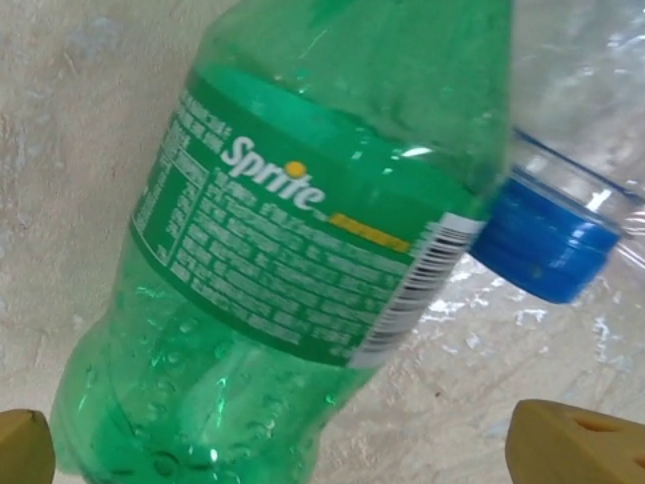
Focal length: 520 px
(1) Would the blue cap at (x=543, y=240) sit on the left once the photo is rotated through 180 degrees? Return JSON.
Solution: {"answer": "yes"}
(2) If you traced a finger across the picture starting from its left side, would it hit the blue cap at (x=543, y=240) after the green Sprite bottle at (x=288, y=280)? Return JSON.
Solution: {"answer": "yes"}
